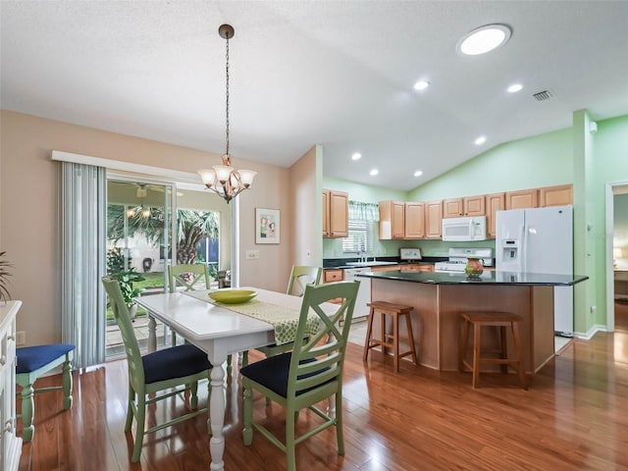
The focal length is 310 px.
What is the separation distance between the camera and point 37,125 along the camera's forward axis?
2859 mm

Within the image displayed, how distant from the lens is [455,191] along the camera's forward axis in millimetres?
6090

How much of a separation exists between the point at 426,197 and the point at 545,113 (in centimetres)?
268

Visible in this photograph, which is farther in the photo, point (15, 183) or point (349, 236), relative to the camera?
point (349, 236)

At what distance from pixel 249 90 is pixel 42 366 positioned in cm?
273

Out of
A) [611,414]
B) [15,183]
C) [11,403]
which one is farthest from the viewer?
[15,183]

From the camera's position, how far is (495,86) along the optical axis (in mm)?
3426

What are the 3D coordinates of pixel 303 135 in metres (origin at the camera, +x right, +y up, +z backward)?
(-0.13, 1.28, -3.95)

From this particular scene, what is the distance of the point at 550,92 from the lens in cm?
362

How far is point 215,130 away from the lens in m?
3.54

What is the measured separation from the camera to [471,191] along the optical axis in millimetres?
5836

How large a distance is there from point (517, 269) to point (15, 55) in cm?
586

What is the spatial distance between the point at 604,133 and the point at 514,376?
389cm

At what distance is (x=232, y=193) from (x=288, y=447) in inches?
68.2

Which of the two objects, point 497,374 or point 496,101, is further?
point 496,101

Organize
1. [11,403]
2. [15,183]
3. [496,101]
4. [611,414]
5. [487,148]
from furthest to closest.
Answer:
[487,148] → [496,101] → [15,183] → [611,414] → [11,403]

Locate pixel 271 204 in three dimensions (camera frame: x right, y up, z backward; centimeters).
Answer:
(-63, 45, -450)

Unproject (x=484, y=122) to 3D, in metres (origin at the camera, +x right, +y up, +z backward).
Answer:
(2.47, 1.64, -4.46)

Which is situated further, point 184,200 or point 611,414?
point 184,200

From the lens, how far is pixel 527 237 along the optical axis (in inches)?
171

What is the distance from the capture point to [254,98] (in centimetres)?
312

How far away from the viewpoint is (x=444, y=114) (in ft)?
13.4

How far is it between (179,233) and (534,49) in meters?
5.80
